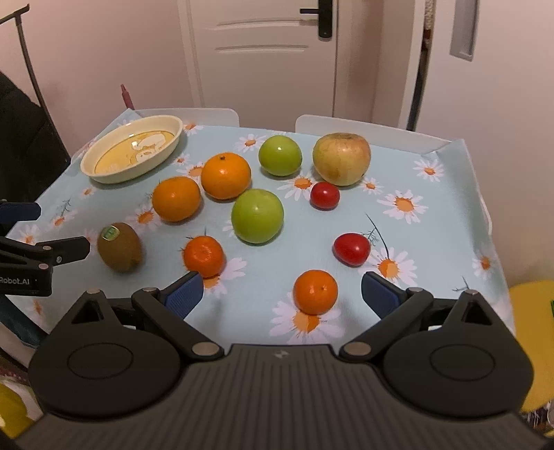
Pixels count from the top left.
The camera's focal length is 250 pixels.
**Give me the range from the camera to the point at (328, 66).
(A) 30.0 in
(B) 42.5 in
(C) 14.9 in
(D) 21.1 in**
B

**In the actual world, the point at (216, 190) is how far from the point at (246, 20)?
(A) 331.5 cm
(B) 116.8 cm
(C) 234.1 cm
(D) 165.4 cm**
B

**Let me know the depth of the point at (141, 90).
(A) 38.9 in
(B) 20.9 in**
A

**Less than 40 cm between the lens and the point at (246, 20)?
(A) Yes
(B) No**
B

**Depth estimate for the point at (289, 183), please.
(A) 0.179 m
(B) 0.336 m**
B

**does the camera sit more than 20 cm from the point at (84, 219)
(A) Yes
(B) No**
A

